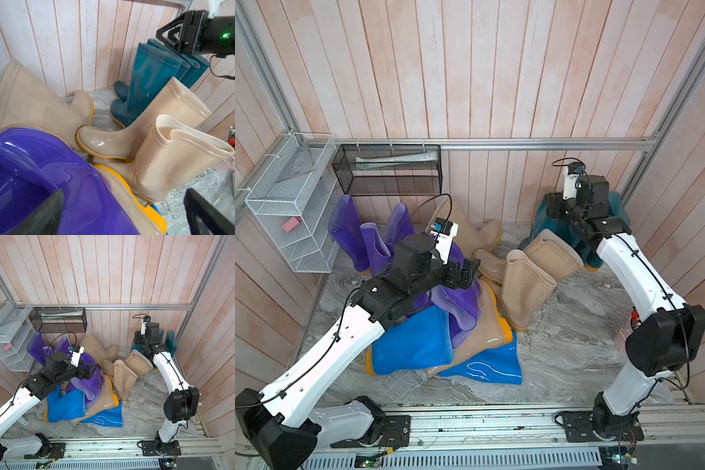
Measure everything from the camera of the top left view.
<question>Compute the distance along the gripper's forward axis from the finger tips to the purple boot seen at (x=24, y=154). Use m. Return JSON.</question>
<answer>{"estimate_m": 0.103}</answer>
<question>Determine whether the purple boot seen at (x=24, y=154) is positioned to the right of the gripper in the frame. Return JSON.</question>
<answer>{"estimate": false}</answer>
